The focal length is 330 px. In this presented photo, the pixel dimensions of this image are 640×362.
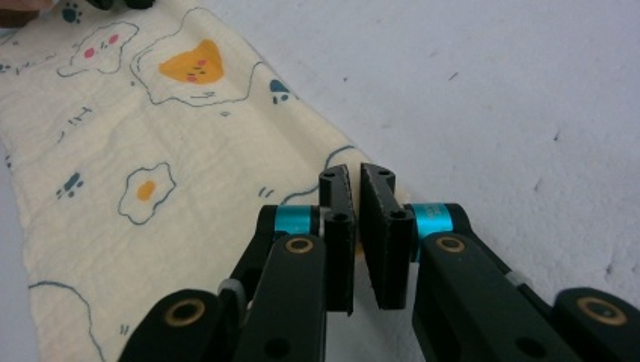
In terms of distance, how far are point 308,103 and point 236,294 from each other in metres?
0.10

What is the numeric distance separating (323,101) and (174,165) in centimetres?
7.5

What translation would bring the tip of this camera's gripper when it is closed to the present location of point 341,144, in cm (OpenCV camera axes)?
(0.0, -2.1, 1.5)

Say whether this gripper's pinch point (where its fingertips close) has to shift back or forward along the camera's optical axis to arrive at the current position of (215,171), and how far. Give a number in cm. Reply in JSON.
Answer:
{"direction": "forward", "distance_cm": 3.0}

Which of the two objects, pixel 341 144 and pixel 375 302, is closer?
pixel 375 302

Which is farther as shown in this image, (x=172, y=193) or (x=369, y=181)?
(x=172, y=193)

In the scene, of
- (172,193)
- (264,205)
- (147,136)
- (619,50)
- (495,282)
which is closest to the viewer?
(495,282)

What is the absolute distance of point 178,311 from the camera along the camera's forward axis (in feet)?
0.18

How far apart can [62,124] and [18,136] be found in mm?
32

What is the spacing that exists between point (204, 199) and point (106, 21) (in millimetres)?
178

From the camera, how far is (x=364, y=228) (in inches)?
3.59

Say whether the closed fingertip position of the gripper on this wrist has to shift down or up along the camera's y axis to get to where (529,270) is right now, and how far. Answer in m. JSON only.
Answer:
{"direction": "down", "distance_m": 0.019}

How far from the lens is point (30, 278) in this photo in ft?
0.49

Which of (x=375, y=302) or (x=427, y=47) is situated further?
(x=427, y=47)

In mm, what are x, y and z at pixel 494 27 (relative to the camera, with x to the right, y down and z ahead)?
(71, -62, 133)

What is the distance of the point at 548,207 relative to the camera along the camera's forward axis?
3.84 inches

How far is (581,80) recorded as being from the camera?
0.366 ft

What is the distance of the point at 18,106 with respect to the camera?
211 mm

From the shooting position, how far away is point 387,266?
76 millimetres

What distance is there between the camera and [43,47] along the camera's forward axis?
9.27 inches

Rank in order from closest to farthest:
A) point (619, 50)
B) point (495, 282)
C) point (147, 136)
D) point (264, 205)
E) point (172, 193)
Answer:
1. point (495, 282)
2. point (264, 205)
3. point (619, 50)
4. point (172, 193)
5. point (147, 136)

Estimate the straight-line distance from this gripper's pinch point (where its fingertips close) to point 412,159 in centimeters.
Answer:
2.9

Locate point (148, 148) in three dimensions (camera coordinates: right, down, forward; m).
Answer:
(-0.085, -0.016, 0.163)

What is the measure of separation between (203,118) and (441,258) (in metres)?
0.13

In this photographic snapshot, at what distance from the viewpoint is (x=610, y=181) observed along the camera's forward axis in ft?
0.31

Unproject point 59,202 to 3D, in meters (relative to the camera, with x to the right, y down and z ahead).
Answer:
(-0.134, 0.012, 0.168)

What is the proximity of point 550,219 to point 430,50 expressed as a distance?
0.264 ft
